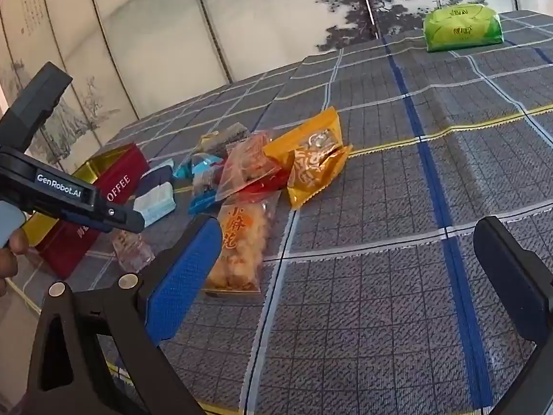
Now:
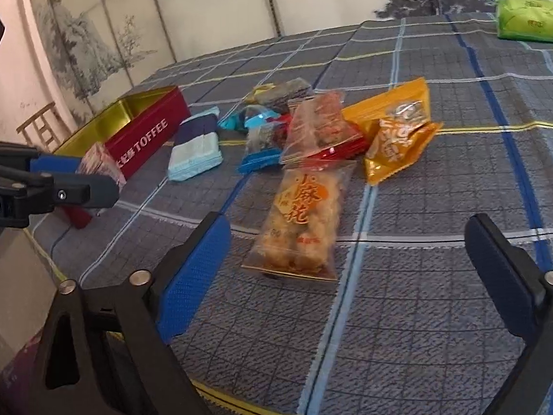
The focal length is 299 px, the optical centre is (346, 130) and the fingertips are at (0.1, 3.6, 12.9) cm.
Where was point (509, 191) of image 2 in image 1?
[420, 196]
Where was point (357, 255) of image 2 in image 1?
[281, 271]
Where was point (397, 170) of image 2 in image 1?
[315, 193]
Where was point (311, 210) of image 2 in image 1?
[239, 236]
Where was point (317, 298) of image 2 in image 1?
[249, 310]
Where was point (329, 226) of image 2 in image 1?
[254, 248]
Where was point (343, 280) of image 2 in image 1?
[269, 293]
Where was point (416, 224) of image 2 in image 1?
[331, 238]
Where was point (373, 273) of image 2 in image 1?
[293, 284]
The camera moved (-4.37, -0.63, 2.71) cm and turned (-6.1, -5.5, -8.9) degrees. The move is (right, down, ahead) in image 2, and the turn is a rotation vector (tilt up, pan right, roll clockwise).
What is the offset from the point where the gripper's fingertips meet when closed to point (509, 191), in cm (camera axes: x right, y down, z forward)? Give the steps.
In image 1: (420, 196)
Lens distortion: too large to triangulate
Depth ≈ 17.4 cm
Right of the camera ≈ 10.8 cm
Down from the camera ≈ 4.0 cm
Offset = (right, down, depth) - fingertips = (10.8, 4.0, 17.4) - (0.1, 3.6, 12.9) = (10.7, 0.4, 4.5) cm
Is that point where the fingertips would close? no
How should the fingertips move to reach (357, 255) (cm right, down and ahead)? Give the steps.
In image 1: (281, 271)
Lens distortion: too large to triangulate
Depth ≈ 16.2 cm
Right of the camera ≈ 0.6 cm
Down from the camera ≈ 7.2 cm
Offset = (right, down, depth) - fingertips = (0.6, 7.2, 16.2) - (0.1, 3.6, 12.9) = (0.5, 3.6, 3.3) cm
Is that point where the fingertips would close? no
